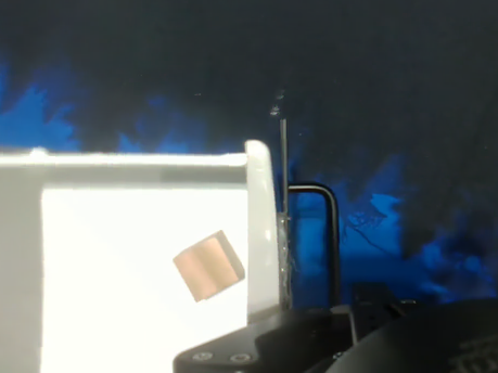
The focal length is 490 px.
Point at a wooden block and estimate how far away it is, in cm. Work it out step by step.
Location: (207, 264)
Edge pixels: (196, 243), (222, 290)
Apparent size = √((222 − 196)² + (290 − 243)²) = 54 px
Real size ≈ 3.2 cm
Distance = focal length × real size ÷ apparent size = 490 × 3.2 ÷ 54 = 29.0 cm
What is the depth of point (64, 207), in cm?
31.9
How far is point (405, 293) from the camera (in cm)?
41.7
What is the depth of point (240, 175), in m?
0.31
